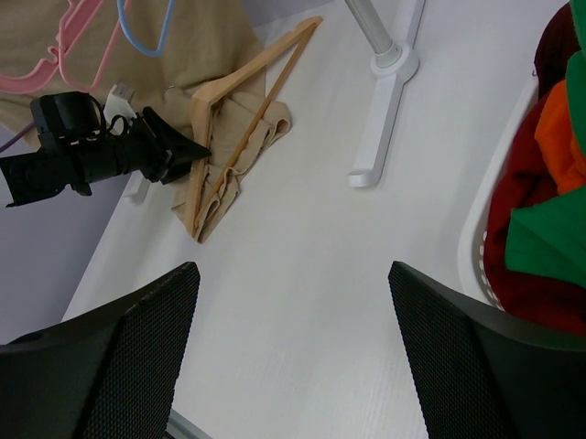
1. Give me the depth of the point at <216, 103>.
About 0.673 m
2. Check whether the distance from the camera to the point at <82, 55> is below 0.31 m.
Nope
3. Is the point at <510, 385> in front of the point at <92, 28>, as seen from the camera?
Yep
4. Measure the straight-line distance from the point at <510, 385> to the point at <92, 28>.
About 0.654 m
